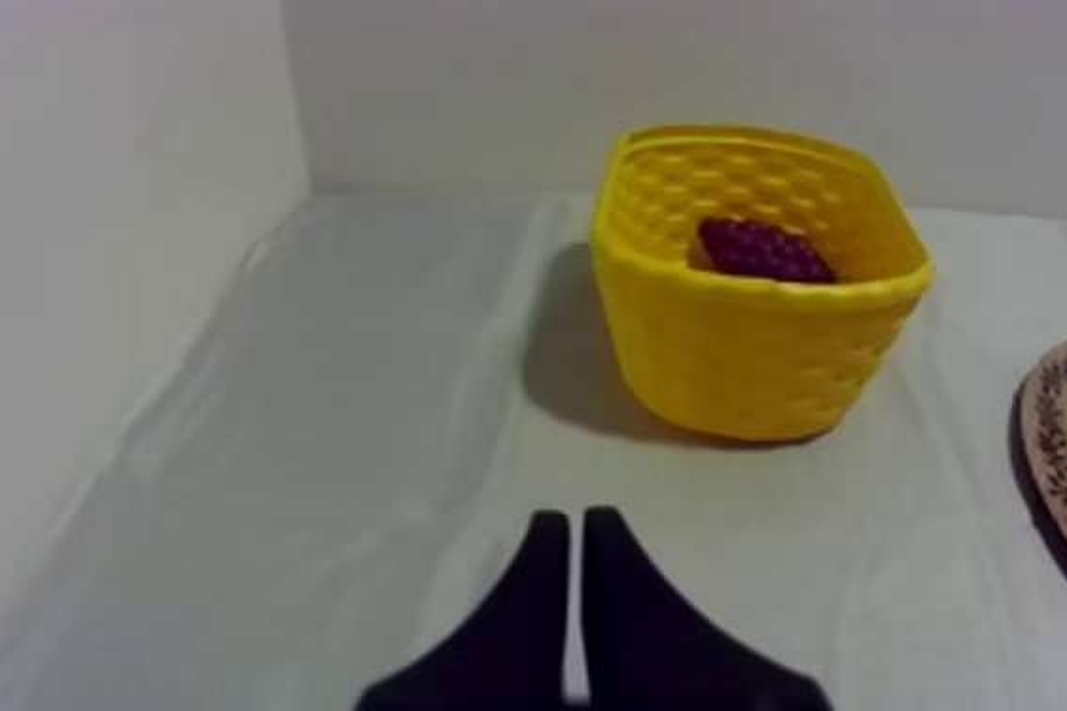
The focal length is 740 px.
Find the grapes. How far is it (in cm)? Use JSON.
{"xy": [765, 250], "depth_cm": 49.2}
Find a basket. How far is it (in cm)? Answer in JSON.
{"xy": [755, 303], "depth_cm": 32.9}
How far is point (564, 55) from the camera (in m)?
0.63
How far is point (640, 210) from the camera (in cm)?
51.2
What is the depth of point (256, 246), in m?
0.62
